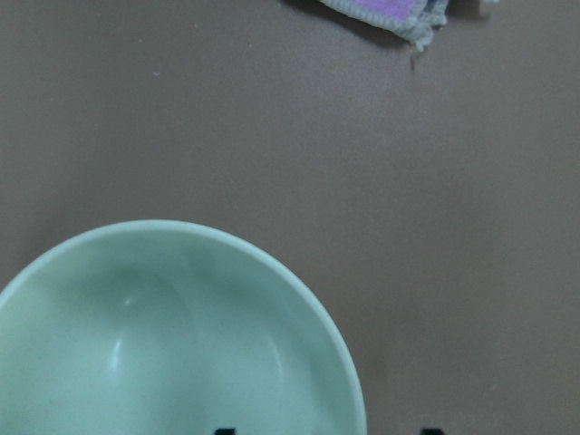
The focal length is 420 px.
> What's the camera's distance to pixel (x=90, y=120)? Measure in centimetres. Number only.
19.8
> In the actual world, pixel (x=526, y=420) is how far from pixel (x=546, y=131)? Measure in centimetres. Number only.
12.7
> Please report the distance between the lens and pixel (x=409, y=202). Measure in centimetres. Number only.
18.8
> Find the depth of pixel (x=526, y=420). Measure in centimetres. Number only.
18.0
